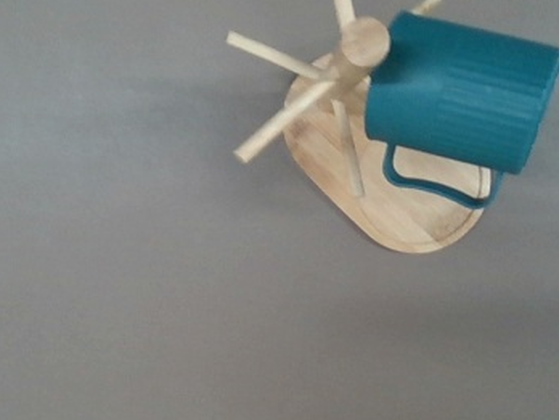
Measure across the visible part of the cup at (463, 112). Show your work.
True size ≈ 9.6 cm
Opposite edges: (371, 84), (535, 134)
Apparent size = √((535 - 371)² + (134 - 84)²) = 171 px
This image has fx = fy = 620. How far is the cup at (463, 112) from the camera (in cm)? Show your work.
Depth = focal length · true size / apparent size = 620 · 9.6 / 171 = 34.8 cm
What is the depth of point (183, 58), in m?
0.599
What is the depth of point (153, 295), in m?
0.632
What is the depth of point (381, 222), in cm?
60.2
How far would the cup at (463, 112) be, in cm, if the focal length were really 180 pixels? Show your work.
Depth = focal length · true size / apparent size = 180 · 9.6 / 171 = 10.1 cm
